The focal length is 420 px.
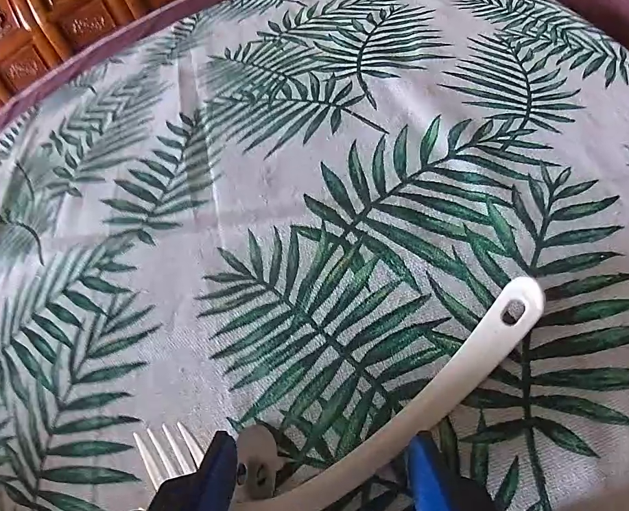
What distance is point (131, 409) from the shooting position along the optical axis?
14.8cm

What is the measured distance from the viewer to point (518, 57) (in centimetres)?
22.3

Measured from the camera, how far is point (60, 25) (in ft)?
2.672

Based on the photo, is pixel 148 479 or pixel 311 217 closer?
pixel 148 479

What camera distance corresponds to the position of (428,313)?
0.466 feet

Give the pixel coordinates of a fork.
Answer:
(168,466)

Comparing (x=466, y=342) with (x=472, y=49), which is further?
(x=472, y=49)

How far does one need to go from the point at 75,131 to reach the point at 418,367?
1.070ft

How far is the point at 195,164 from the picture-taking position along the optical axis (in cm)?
22.1

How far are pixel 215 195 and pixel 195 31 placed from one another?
0.817 ft

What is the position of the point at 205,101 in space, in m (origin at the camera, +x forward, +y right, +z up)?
(0.262, -0.071, 0.104)

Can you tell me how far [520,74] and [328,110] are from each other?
0.115 m

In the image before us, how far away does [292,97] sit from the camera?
0.779 feet

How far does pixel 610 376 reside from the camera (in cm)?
11.2

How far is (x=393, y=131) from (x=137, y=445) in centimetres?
18.0

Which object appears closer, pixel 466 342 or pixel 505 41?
pixel 466 342

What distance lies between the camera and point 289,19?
316mm

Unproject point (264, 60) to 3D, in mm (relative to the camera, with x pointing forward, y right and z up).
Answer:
(277, -35, 140)
